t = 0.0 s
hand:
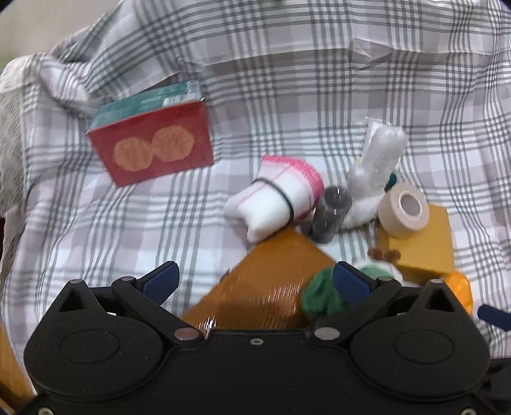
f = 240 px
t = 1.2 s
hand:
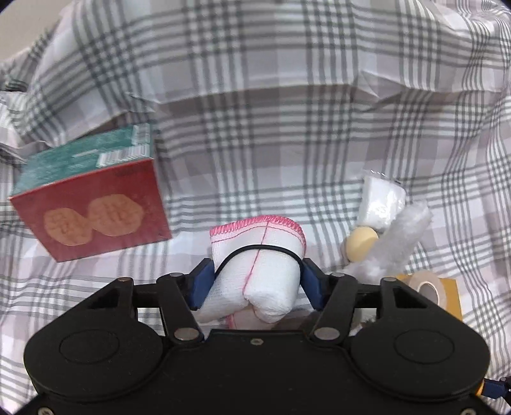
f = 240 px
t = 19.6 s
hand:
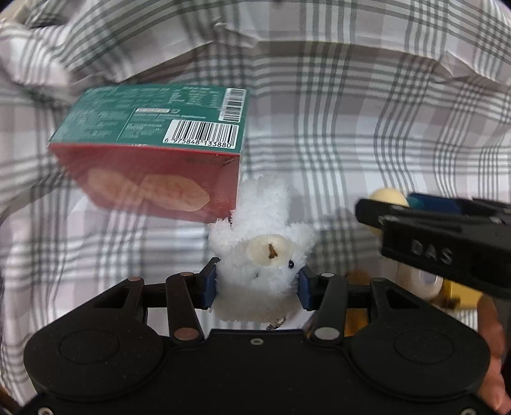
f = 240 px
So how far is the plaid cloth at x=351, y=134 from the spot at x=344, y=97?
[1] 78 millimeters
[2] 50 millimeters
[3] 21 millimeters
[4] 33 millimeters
2
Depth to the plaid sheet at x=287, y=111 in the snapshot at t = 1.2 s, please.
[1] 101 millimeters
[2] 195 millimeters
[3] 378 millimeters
2
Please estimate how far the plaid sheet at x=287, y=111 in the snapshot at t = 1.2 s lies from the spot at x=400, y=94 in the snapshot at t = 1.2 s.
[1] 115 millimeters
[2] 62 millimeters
1
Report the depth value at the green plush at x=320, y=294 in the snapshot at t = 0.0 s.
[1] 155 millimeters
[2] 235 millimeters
1
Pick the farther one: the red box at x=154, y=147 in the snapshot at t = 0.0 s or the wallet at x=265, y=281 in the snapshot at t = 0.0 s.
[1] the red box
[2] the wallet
1
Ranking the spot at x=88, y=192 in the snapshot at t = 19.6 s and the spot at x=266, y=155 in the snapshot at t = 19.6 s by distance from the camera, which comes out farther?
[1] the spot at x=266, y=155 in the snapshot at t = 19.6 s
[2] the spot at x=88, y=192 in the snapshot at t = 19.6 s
1
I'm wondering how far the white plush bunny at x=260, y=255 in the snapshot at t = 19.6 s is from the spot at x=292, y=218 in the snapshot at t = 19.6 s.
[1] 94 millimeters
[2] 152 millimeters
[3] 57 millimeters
1
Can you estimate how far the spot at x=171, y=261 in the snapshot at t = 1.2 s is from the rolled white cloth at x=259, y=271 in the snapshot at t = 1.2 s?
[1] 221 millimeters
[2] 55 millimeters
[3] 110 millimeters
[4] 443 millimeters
3
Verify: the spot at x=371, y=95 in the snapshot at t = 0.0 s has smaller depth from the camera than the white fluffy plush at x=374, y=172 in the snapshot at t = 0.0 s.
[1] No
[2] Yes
1
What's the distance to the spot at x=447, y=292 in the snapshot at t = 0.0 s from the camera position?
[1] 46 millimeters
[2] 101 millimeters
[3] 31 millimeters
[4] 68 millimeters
4
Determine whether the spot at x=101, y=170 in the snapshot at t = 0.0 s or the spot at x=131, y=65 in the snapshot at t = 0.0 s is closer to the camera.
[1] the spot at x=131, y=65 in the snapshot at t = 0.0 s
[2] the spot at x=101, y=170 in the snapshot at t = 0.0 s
1
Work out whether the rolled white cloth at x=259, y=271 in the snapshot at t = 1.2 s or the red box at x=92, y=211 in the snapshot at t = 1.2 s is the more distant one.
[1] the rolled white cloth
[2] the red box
2
